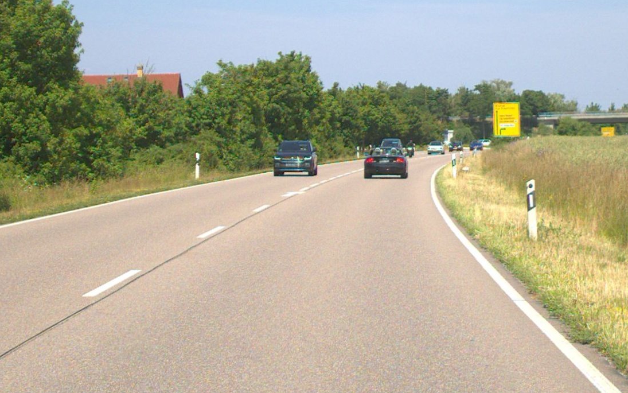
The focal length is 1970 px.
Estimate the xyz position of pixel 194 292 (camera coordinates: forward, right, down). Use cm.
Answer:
(2013, -122, 97)

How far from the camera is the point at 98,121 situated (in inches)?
2772

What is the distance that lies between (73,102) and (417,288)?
4061 centimetres

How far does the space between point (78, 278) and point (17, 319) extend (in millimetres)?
4982

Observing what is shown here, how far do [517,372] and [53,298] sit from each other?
23.7 ft

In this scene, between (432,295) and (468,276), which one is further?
(468,276)

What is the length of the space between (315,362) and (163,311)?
4.36 meters

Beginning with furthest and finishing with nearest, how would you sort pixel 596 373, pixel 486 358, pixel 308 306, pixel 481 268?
pixel 481 268 → pixel 308 306 → pixel 486 358 → pixel 596 373

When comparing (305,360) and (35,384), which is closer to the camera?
(35,384)

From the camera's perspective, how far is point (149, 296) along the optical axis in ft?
63.5

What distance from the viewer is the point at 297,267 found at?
24.2 m

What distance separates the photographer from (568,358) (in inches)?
551

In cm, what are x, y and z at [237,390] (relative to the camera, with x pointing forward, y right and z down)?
(1224, -48, 120)

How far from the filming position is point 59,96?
197 feet

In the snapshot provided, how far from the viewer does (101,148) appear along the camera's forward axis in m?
70.6

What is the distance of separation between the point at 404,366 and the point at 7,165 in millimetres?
46206

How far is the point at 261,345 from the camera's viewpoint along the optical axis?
14926 millimetres

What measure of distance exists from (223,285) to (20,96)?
39.3m

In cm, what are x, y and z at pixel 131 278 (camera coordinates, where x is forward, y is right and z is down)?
(2199, -203, 91)

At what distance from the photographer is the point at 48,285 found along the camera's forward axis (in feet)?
69.4

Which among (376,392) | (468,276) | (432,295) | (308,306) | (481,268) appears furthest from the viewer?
(481,268)

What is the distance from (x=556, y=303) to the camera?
1872 centimetres

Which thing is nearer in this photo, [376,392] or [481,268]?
[376,392]
